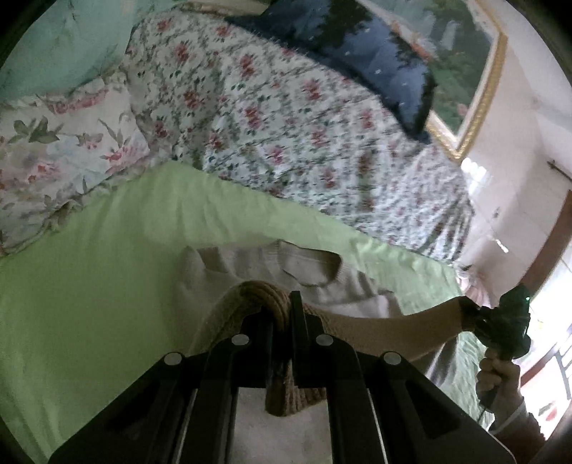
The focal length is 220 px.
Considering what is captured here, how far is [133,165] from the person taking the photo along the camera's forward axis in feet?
1.134

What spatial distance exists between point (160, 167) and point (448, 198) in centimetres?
96.4

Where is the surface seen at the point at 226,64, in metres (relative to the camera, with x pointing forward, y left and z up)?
(0.328, 0.109, 0.349)

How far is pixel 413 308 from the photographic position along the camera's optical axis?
1.604 feet

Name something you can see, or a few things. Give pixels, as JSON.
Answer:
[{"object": "light green sheet", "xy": [89, 271]}]

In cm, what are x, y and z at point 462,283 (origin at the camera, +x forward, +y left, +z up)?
(113.9, -126.3, -30.7)

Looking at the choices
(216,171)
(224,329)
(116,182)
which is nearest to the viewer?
(224,329)

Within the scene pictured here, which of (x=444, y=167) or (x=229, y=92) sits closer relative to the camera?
(x=229, y=92)

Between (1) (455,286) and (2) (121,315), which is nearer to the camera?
(2) (121,315)

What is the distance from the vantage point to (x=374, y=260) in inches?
22.38

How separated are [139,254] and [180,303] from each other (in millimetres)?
100

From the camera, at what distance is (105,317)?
0.598 feet

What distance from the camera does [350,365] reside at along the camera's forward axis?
2.41 inches

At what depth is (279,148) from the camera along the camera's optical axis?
0.456 metres

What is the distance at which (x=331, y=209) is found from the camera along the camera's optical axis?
0.587 meters

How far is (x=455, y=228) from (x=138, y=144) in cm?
115.2

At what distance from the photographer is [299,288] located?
1.213ft

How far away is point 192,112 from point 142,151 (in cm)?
13.3
